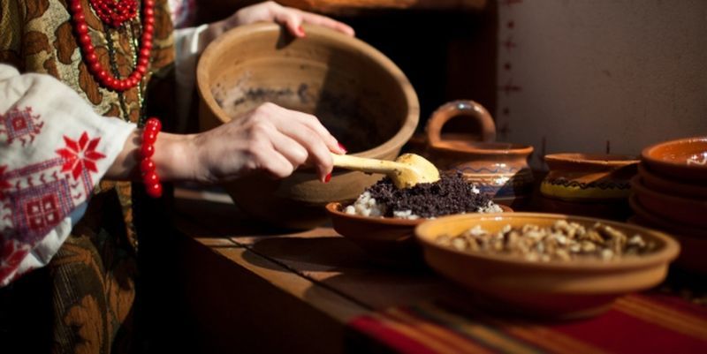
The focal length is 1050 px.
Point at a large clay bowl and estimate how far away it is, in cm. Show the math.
Pixel: (544, 276)
Edges: (424, 257), (663, 278)
Apparent size = sqrt((663 - 424)^2 + (278 - 257)^2) = 240 px
True size ≈ 18.0 cm
Distance from the camera = focal length * true size / apparent size = 1050 * 18.0 / 240 = 78.8 cm
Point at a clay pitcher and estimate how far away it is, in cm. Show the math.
Pixel: (480, 155)
Edges: (432, 115), (529, 193)
Apparent size = sqrt((529 - 432)^2 + (193 - 115)^2) = 124 px
True size ≈ 13.6 cm
Distance from the camera = focal length * true size / apparent size = 1050 * 13.6 / 124 = 115.2 cm
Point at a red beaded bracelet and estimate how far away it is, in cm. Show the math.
Pixel: (148, 158)
Edges: (149, 118), (150, 196)
Apparent size = sqrt((150 - 149)^2 + (196 - 118)^2) = 78 px
True size ≈ 7.0 cm
Distance from the camera = focal length * true size / apparent size = 1050 * 7.0 / 78 = 94.2 cm
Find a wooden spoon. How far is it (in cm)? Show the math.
Pixel: (393, 169)
Edges: (334, 160), (438, 174)
Apparent size = sqrt((438 - 334)^2 + (174 - 160)^2) = 105 px
True size ≈ 10.3 cm
Distance from the camera = focal length * true size / apparent size = 1050 * 10.3 / 105 = 103.0 cm
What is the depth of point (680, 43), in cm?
111.5
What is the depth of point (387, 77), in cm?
123.4
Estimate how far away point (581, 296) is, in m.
0.783
